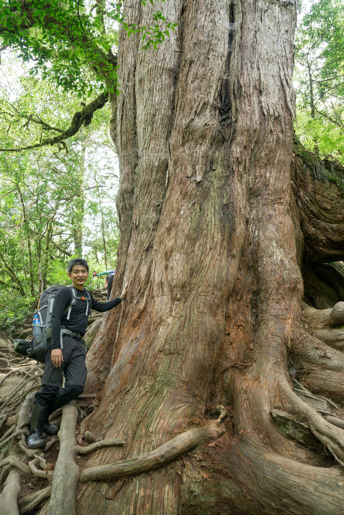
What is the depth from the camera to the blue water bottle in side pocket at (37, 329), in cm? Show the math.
Opposite edges: (36, 309), (38, 343)
Physical size parallel to the image plane ≈ 36.7 cm
Apparent size = √((38 - 36)² + (343 - 309)²) = 34 px
Focal length ≈ 320 px
Distance from the camera = focal length × physical size / apparent size = 320 × 36.7 / 34 = 345.4 cm
